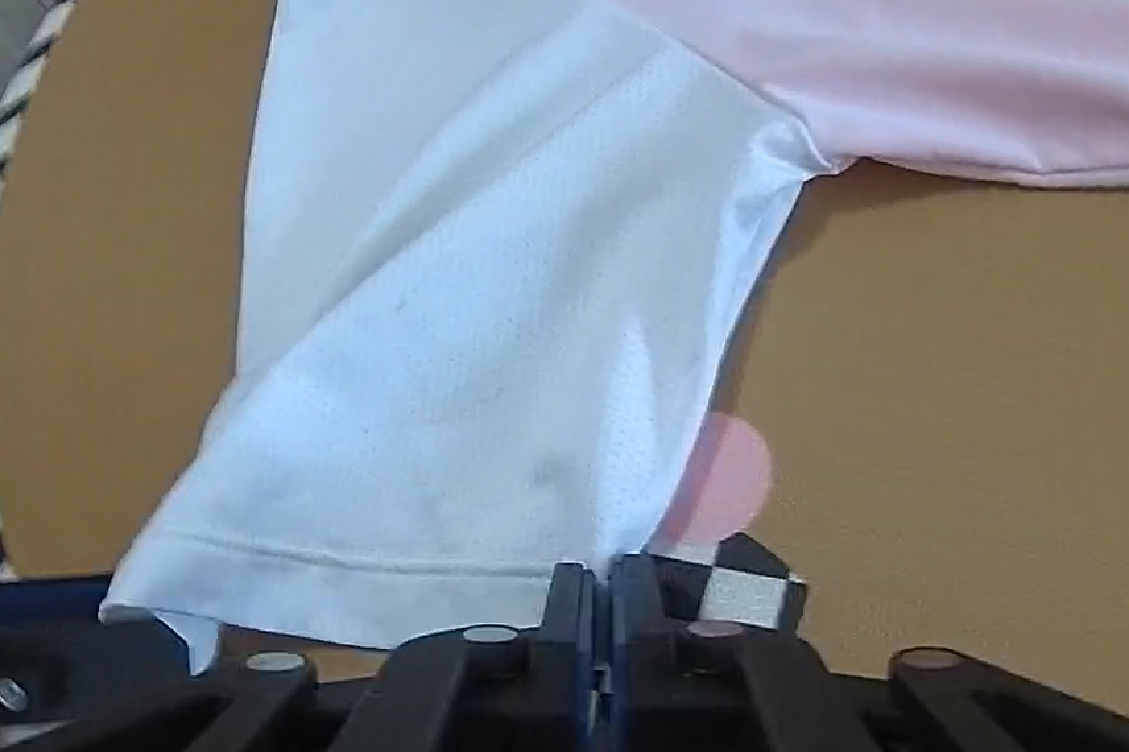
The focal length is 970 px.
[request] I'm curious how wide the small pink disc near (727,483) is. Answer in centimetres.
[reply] 1.7 centimetres.
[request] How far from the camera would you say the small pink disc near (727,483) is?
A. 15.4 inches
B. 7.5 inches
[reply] B
